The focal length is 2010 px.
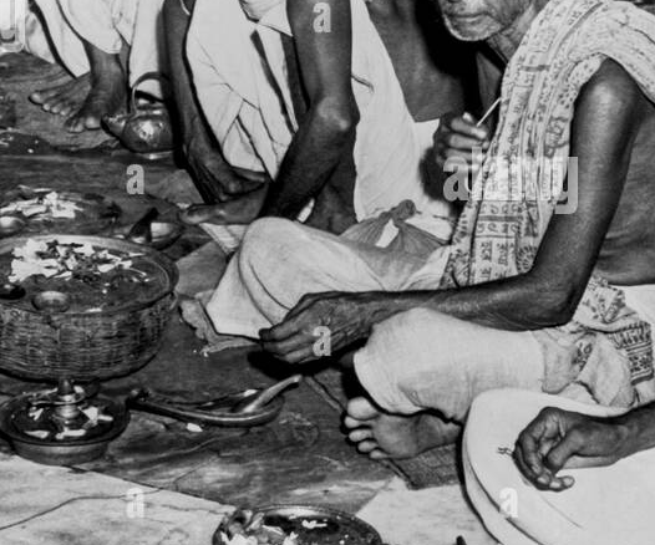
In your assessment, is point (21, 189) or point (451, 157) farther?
point (21, 189)

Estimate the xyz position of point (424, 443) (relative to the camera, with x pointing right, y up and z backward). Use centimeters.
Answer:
(24, -42, -492)

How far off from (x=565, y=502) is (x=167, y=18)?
288 centimetres

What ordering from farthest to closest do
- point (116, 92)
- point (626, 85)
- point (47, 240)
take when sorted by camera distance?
point (116, 92)
point (47, 240)
point (626, 85)

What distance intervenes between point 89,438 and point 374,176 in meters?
1.42

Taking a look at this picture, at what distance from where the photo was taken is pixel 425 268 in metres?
5.30

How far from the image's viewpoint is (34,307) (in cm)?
514

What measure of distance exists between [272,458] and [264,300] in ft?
1.75

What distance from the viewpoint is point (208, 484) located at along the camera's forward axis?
191 inches

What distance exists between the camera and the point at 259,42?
19.8 ft

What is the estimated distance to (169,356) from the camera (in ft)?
18.3

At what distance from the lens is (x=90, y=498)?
4755 millimetres

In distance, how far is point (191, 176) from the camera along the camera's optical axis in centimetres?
674

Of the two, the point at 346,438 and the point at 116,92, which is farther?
the point at 116,92

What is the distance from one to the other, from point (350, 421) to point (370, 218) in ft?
3.44

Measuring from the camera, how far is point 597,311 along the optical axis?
4.81 metres

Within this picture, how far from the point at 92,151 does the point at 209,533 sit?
9.21 ft

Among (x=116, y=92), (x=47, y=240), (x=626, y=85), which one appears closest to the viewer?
(x=626, y=85)

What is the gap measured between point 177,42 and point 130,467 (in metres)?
2.03

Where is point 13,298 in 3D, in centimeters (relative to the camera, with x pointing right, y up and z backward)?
(-80, -6, -524)

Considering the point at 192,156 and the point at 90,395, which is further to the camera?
the point at 192,156

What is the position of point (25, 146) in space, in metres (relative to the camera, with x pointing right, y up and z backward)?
(-1.06, 0.45, -7.21)

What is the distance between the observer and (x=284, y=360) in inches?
190
